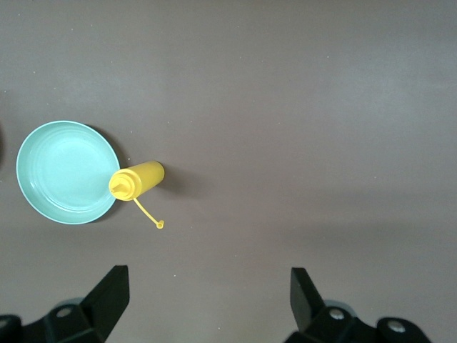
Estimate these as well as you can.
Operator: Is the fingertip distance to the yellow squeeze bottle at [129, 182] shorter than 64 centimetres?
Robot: yes
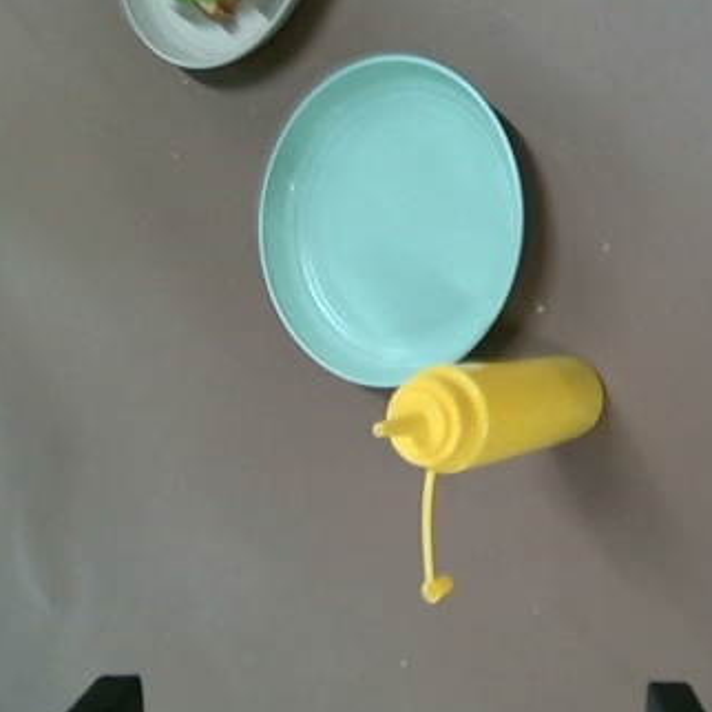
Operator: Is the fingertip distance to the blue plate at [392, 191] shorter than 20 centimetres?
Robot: no
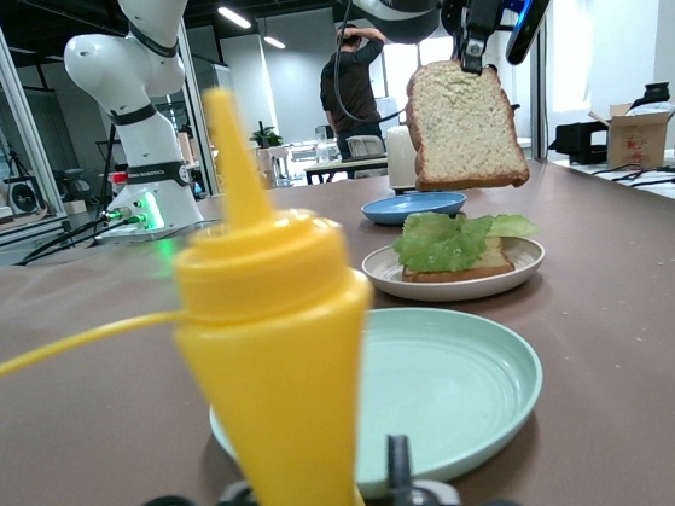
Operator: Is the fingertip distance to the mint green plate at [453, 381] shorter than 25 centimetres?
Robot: yes
